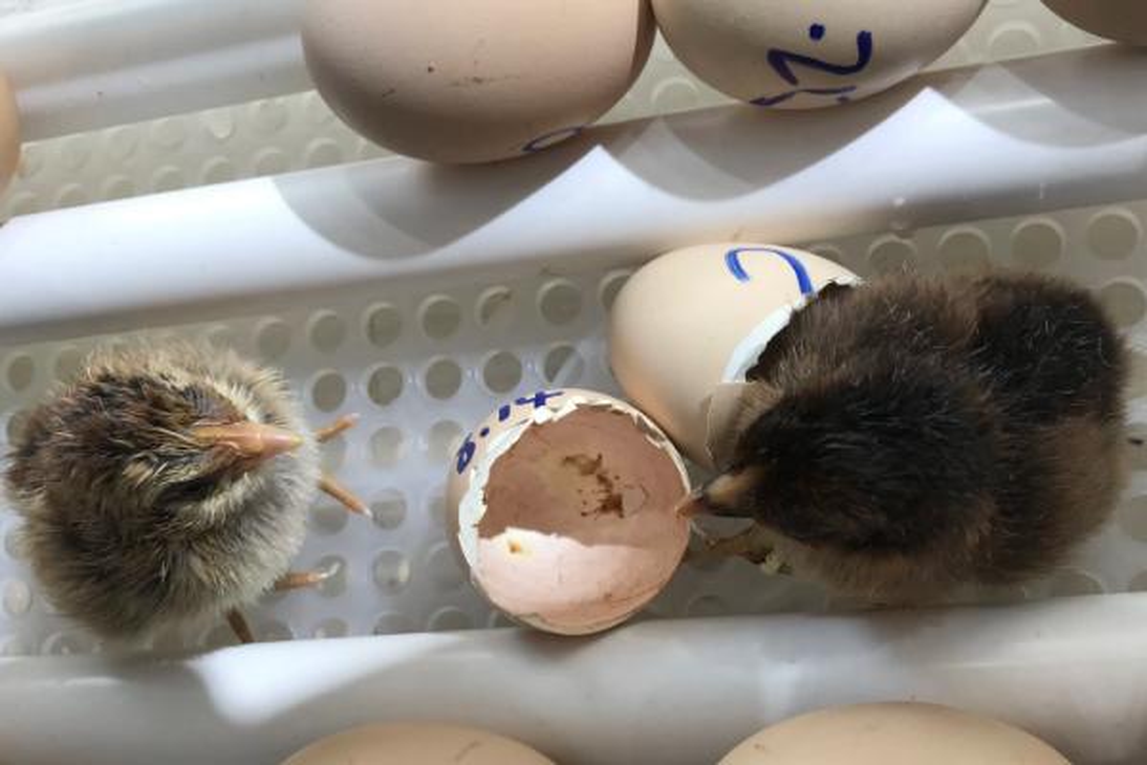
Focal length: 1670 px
Input: How wide does the hatching egg located at column 568, row 509 measure?
(A) 41 millimeters
(B) 29 millimeters
Output: A
Input: Find the distance between the cracked eggshell located at column 706, row 327 and the camera.
(A) 160 millimeters
(B) 447 millimeters
(C) 267 millimeters
Output: C
Input: How far off is the hatching egg located at column 568, row 509 from whoever took this picture?
(A) 160 millimeters
(B) 288 millimeters
(C) 931 millimeters
(D) 518 millimeters
Output: B
